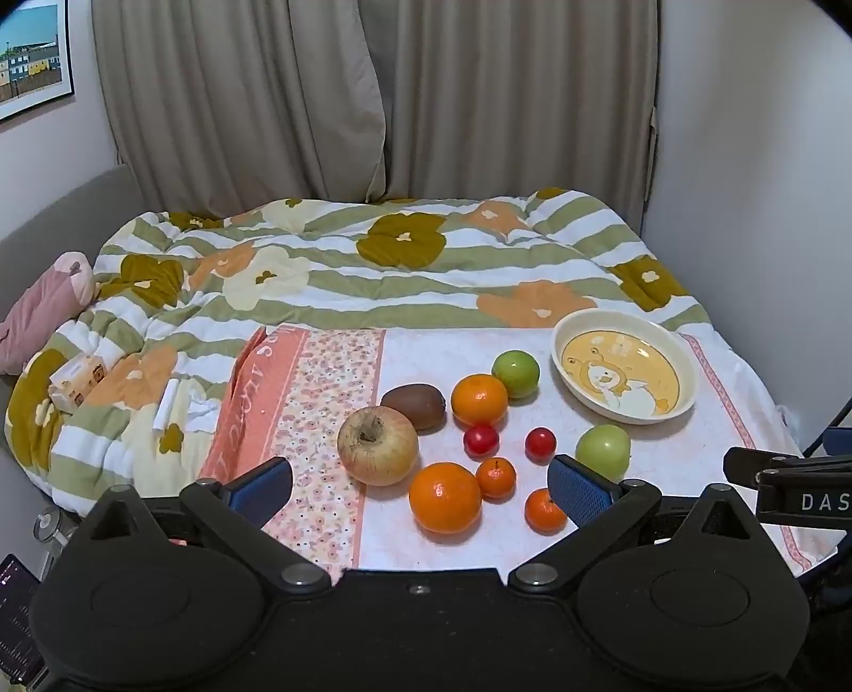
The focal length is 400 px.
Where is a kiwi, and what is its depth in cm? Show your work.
Pixel: (421, 404)
Endpoints: (395, 387), (443, 421)
Span in pixels = sqrt((443 - 395)**2 + (421 - 387)**2) = 59 px
Actual span ~ 6.0 cm
Distance from the camera = focal length * actual span / span in pixels = 400 * 6.0 / 59 = 40.7 cm
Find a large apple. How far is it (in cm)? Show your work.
Pixel: (377, 441)
Endpoints: (337, 446), (418, 446)
Span in pixels = 418 - 337 = 81 px
Actual span ~ 7.0 cm
Distance from the camera = focal length * actual span / span in pixels = 400 * 7.0 / 81 = 34.6 cm
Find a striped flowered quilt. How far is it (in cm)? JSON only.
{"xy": [187, 284], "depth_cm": 101.3}
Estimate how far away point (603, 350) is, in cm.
48.2
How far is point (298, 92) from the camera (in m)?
1.070
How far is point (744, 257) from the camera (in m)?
0.812
